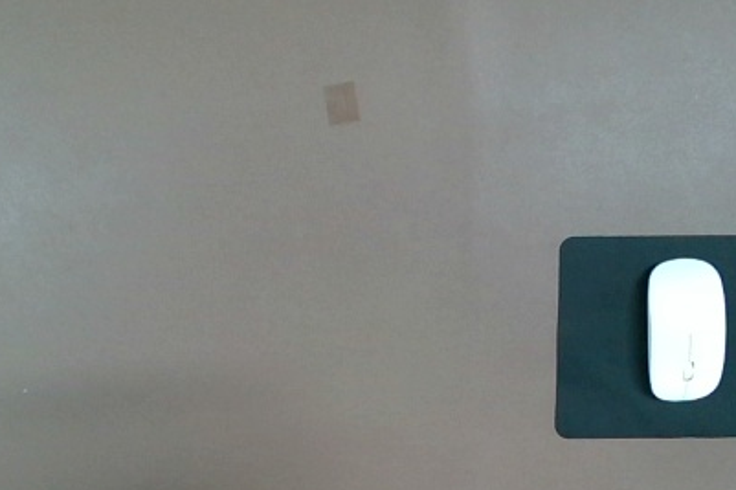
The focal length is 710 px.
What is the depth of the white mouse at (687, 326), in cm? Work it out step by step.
Real span ≈ 11.0 cm
Endpoints: (687, 259), (687, 400)
Span in the image = 400 − 259 = 141 px
Distance from the camera = focal length × real span ÷ span in the image = 710 × 11.0 ÷ 141 = 55.4 cm
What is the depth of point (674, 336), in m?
0.55
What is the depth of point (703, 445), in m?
0.58
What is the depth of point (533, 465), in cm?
58.3
